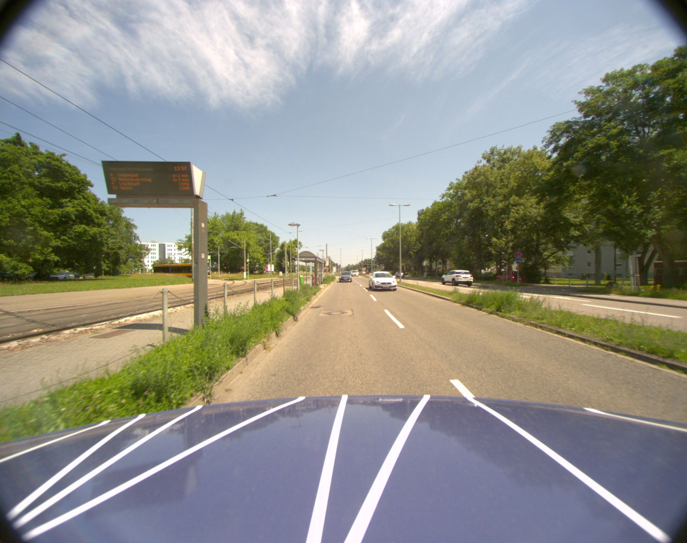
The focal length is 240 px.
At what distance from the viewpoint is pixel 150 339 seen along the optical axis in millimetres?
5058

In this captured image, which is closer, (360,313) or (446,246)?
(360,313)

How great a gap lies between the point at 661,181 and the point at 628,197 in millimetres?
3454

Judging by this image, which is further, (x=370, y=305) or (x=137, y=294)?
(x=137, y=294)

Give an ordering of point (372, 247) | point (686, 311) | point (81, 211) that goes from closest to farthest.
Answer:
point (686, 311) < point (81, 211) < point (372, 247)

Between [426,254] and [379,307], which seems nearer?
[379,307]

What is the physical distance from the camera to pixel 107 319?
810cm

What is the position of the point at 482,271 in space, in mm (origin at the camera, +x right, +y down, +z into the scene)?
(22641, 100, 39187)

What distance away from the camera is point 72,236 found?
28.8m

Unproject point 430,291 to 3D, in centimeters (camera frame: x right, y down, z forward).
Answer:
(578, 133, 1589)

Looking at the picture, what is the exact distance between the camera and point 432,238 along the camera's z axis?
176ft

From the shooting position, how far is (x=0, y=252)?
2126 cm

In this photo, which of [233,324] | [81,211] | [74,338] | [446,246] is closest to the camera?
[233,324]

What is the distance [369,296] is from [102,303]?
44.0 feet

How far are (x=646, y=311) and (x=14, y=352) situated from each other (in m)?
19.2

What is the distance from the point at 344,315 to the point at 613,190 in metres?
20.2

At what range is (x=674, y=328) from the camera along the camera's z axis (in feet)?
20.6

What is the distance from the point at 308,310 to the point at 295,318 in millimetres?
2994

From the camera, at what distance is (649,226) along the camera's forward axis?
14.1 m

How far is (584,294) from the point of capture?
15.3 metres

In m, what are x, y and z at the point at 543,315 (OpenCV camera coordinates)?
(5.35, 1.19, 6.42)

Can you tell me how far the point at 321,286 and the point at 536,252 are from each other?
81.9 ft

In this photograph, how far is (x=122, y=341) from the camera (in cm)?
489
